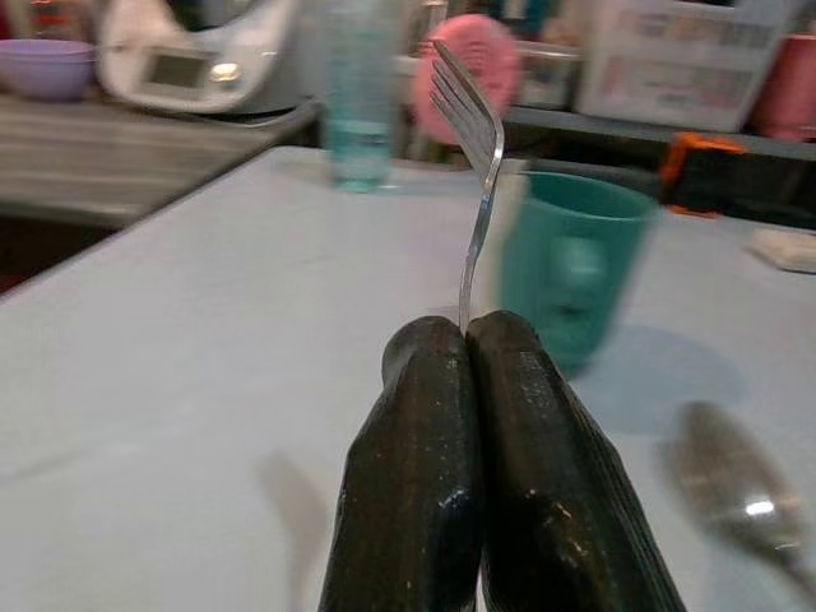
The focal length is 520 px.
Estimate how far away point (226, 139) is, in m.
0.714
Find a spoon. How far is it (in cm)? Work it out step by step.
Pixel: (741, 497)
Edges: (720, 534), (782, 479)
Span in pixels = √((782 - 720)² + (534 - 479)²) = 83 px
True span ≈ 3.3 cm
Depth = focal length × true span / span in pixels = 520 × 3.3 / 83 = 20.7 cm
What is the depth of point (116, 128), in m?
0.718
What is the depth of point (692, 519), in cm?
20.5
